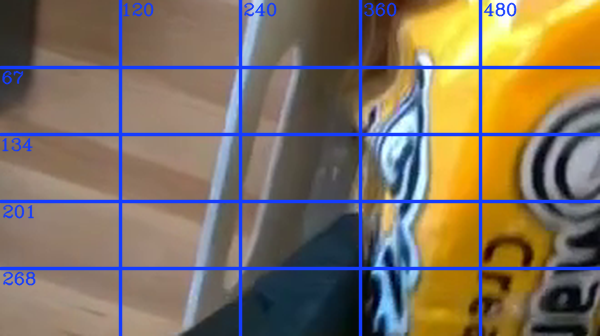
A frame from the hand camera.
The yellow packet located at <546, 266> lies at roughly 6.4 cm from the camera.
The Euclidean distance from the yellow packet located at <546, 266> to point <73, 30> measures 17.3 cm.
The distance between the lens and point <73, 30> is 19.6 cm.
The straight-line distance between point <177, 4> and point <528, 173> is 14.7 cm.
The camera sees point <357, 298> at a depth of 8.8 cm.
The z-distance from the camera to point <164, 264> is 22.3 cm.
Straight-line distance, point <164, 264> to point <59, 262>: 4.0 cm.
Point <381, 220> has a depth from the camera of 8.2 cm.
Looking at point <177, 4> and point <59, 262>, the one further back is point <59, 262>.
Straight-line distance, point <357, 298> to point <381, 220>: 1.4 cm.
